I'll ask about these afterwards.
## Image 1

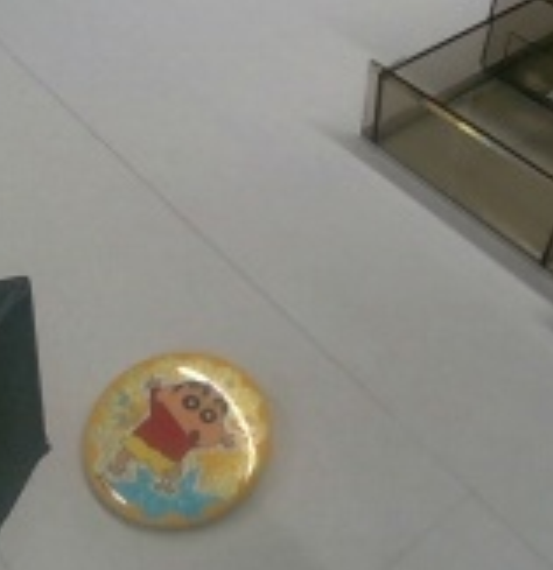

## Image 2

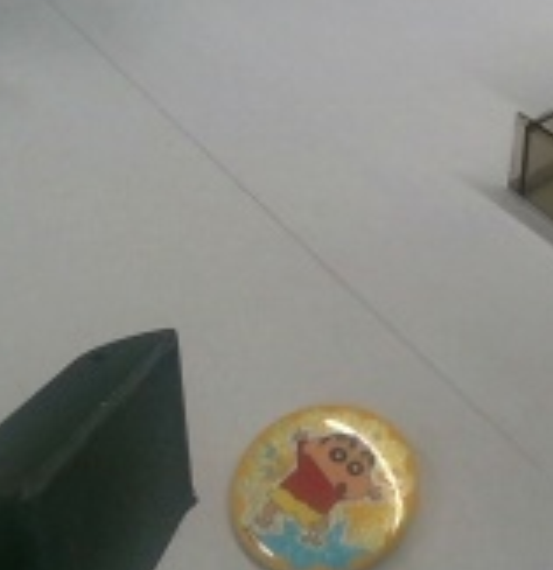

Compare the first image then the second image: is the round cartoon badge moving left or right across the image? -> right
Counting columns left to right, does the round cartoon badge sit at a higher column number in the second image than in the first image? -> yes
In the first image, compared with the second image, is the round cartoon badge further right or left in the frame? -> left
